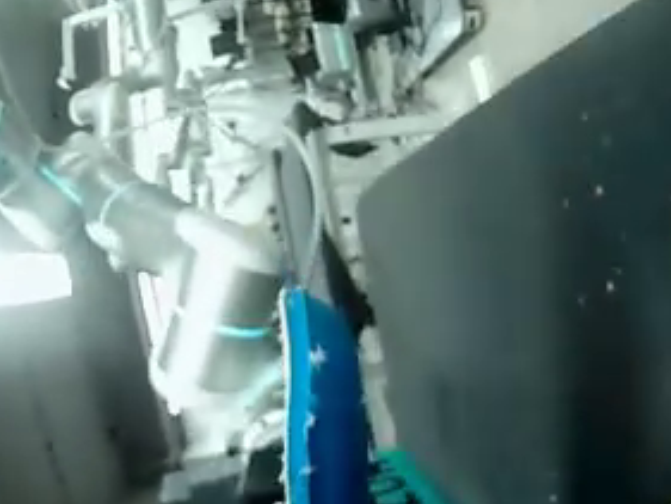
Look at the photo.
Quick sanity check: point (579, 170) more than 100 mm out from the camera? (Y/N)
Y
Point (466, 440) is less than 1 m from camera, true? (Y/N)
Y
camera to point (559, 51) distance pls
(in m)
About 0.202 m from the camera.
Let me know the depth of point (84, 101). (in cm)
About 130.8 cm.
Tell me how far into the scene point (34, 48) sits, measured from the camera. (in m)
3.817 m or so.
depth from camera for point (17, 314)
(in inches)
Point (17, 314) sits about 131.4 in away.
